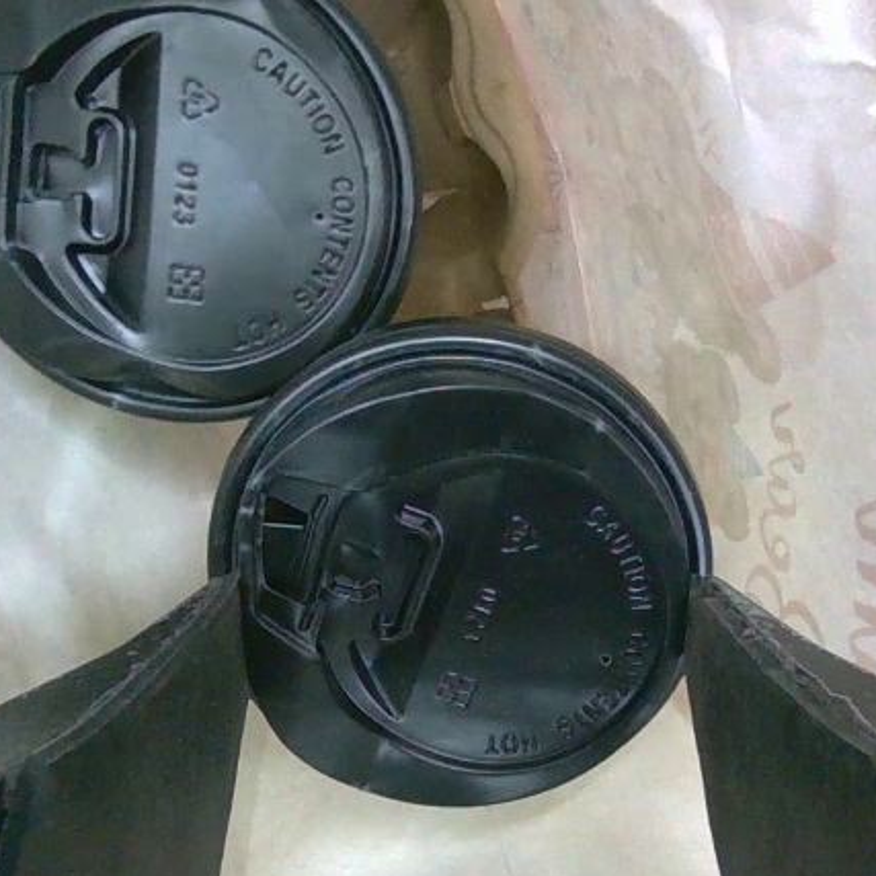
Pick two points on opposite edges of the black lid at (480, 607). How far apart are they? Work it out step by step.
Physical span ≈ 7.9 cm
Opposite edges: (391, 331), (539, 790)
Span in the image = √((539 − 391)² + (790 − 331)²) = 482 px
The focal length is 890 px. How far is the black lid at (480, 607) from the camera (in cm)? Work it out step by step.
Distance = focal length × physical span ÷ span in the image = 890 × 7.9 ÷ 482 = 14.6 cm
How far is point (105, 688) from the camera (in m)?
0.095
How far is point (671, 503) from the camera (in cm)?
14.0
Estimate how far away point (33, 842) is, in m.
0.072
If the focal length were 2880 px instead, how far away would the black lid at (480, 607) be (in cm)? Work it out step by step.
Distance = focal length × physical span ÷ span in the image = 2880 × 7.9 ÷ 482 = 47.2 cm
